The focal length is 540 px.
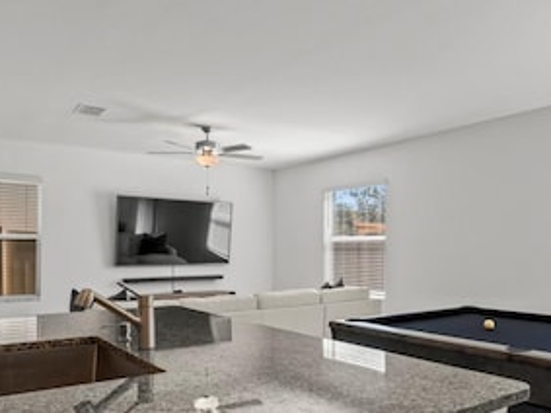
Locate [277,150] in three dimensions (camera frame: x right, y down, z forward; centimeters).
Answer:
(7, -66, 680)

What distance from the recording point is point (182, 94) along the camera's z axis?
4.55 m

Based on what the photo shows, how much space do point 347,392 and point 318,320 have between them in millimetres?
3817

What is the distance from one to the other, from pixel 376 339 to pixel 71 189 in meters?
4.96

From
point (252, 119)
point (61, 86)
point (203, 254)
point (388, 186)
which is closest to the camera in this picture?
point (61, 86)

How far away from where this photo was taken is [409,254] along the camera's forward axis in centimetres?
590

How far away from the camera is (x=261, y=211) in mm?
8272

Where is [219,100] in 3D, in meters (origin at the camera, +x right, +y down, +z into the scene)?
(-0.44, -0.86, 4.68)

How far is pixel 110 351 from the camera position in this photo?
1.87 metres

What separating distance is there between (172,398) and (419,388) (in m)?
0.53

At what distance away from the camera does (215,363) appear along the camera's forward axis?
4.79ft

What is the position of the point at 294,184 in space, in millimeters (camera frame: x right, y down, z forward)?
(329, -302, 7957)

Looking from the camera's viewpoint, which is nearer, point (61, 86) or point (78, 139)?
point (61, 86)

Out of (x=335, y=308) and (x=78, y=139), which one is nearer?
(x=335, y=308)

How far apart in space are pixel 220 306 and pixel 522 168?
9.76 feet

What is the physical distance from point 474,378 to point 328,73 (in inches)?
121

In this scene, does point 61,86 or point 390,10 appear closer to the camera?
point 390,10

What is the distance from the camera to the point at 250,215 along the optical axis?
26.8ft

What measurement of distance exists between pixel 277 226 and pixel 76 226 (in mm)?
2810

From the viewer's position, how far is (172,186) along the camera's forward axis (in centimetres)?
748

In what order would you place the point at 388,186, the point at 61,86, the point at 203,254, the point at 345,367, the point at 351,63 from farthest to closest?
the point at 203,254 > the point at 388,186 > the point at 61,86 > the point at 351,63 > the point at 345,367

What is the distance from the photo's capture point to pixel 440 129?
18.0ft

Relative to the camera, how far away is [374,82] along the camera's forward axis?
4089 millimetres
